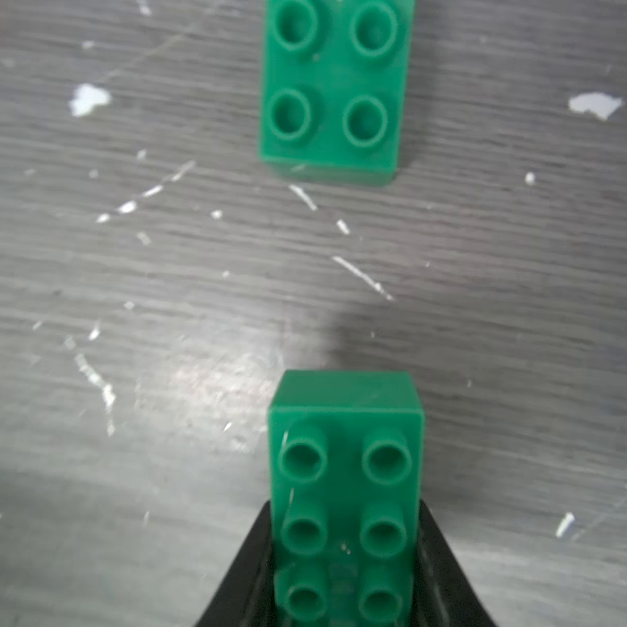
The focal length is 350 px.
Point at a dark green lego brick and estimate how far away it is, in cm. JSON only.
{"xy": [321, 591], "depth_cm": 7.1}
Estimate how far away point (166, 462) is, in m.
0.114
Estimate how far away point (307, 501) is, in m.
0.070
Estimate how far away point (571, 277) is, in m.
0.095
